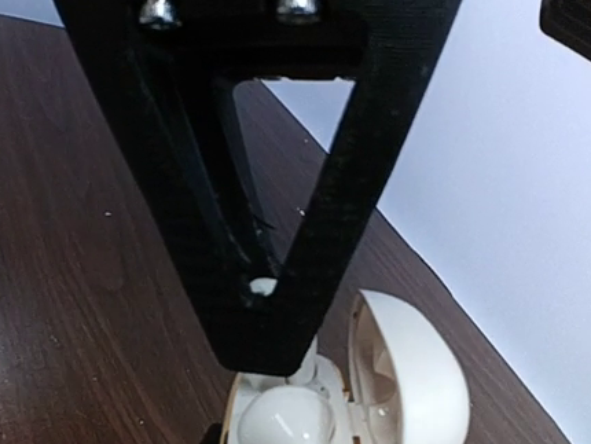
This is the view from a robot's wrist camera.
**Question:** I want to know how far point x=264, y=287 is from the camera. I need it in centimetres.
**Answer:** Its depth is about 9.3 centimetres.

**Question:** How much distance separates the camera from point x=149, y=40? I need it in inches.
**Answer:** Roughly 2.7 inches.

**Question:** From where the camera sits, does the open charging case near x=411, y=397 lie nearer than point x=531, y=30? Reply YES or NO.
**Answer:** YES.

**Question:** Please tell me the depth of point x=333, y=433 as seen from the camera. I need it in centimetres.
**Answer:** It's 7.6 centimetres away.

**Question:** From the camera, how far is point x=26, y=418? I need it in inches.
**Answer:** It's 7.7 inches away.

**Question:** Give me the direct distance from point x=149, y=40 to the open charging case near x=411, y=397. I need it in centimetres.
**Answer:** About 7.2 centimetres apart.

